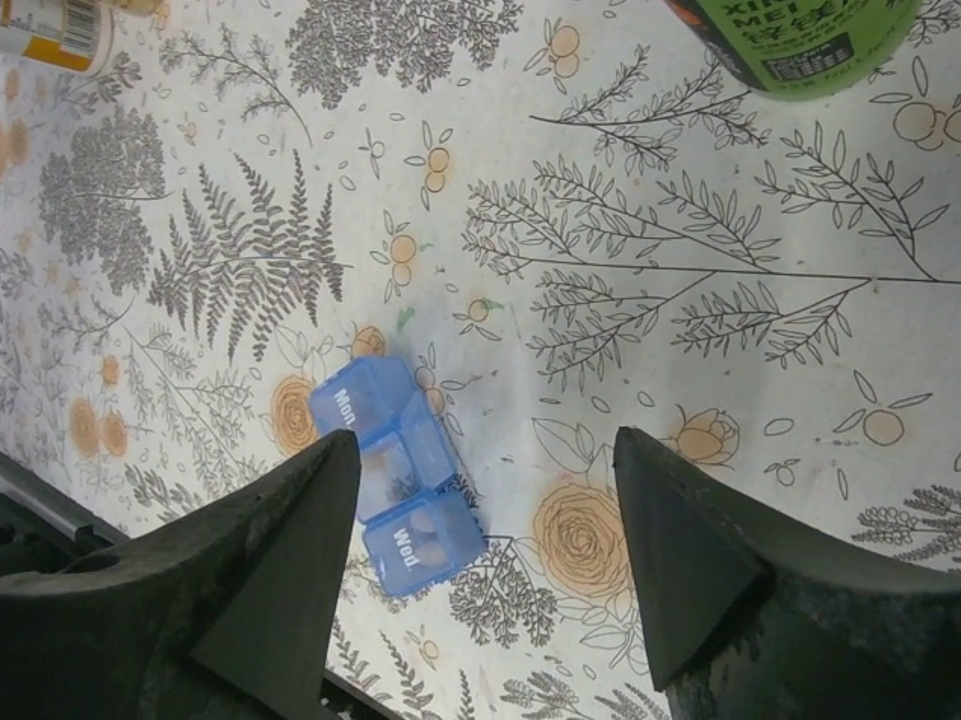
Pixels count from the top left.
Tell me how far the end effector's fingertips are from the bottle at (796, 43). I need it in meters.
around 0.108 m
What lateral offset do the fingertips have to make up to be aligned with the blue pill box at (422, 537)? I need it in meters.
left by 0.023 m
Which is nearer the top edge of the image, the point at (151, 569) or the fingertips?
the fingertips
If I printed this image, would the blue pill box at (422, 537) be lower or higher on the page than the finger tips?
lower
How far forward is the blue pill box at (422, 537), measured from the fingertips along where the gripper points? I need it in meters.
around 0.020 m
